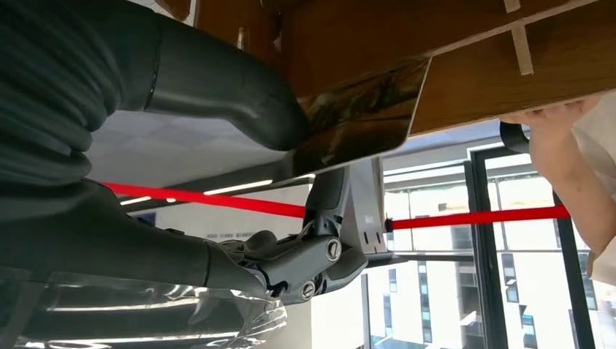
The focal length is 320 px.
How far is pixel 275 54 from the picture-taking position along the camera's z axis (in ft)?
0.52

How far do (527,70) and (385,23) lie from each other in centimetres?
5.5

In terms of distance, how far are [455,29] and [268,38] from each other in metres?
0.09

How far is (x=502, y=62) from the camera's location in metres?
0.13

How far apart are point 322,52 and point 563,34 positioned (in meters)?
0.09

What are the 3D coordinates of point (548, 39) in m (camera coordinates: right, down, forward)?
(0.091, -0.051, 0.119)

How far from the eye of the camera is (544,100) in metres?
0.12

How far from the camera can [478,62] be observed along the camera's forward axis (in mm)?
133

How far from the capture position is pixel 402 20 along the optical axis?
122 millimetres

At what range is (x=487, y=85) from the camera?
12.9 cm

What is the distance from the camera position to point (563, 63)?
11.6 centimetres

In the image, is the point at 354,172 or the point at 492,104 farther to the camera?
the point at 354,172

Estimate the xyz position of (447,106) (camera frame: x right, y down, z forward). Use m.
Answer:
(0.061, -0.030, 0.138)

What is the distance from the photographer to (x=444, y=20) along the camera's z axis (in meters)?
0.11

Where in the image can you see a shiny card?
(364, 113)

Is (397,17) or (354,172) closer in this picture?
(397,17)

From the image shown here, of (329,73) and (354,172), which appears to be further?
(354,172)

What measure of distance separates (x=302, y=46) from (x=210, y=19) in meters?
0.04
